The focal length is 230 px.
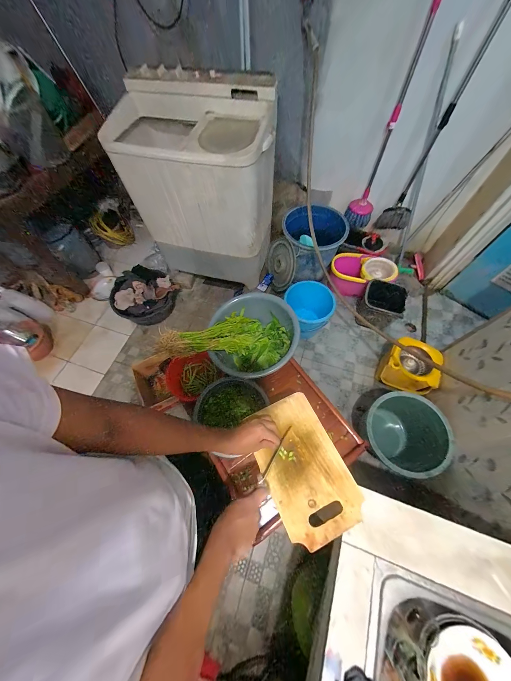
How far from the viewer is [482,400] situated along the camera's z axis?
3.001ft

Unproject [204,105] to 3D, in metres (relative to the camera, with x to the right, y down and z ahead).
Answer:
(-0.239, -1.103, 1.071)

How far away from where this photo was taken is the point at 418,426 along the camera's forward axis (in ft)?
3.545

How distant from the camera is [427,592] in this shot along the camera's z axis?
20.28 inches

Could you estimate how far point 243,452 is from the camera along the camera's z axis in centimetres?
49.6

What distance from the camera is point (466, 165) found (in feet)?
4.533

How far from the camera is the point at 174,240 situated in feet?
5.378

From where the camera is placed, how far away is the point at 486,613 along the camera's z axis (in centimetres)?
49.1

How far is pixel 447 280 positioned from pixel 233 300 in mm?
1671

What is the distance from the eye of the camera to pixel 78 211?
1615mm

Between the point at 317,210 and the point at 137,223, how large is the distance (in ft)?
4.257

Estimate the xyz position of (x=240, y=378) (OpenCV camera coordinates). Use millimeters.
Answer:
(-46, 119, 716)

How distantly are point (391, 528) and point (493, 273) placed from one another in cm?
165.3

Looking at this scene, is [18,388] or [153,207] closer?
[18,388]

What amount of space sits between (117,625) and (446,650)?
781mm

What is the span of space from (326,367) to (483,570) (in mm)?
1035

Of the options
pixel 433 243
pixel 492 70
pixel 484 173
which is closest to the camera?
pixel 492 70

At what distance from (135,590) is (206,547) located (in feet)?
0.538

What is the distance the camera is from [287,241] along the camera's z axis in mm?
1516

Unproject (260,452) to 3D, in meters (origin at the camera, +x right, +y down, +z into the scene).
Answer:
(0.012, 0.267, 0.544)

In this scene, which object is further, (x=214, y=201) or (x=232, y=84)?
(x=214, y=201)

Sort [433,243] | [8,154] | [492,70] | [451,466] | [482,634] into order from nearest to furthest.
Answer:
[482,634] → [451,466] → [492,70] → [8,154] → [433,243]

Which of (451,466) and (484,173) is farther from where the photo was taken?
(484,173)
